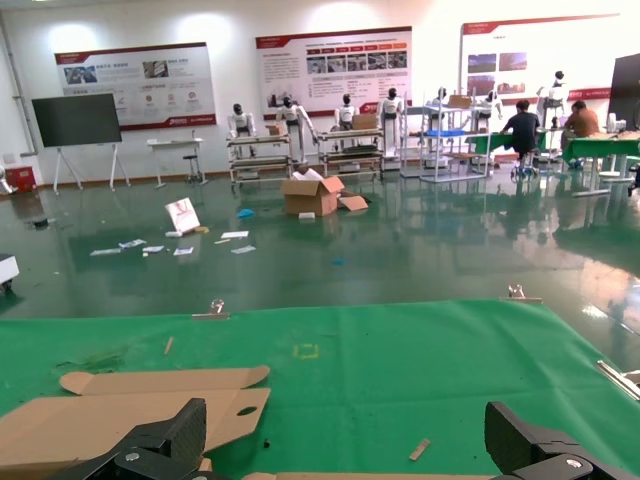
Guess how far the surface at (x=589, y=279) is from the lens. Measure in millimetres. about 2843 millimetres
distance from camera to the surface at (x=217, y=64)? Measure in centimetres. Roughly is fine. about 640 centimetres
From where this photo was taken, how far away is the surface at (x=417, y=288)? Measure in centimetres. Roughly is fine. about 279 centimetres
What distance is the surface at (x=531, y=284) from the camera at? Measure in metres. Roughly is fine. about 2.81 metres
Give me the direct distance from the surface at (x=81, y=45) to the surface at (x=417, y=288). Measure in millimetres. about 6579 millimetres
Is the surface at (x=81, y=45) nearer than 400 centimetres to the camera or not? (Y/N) N
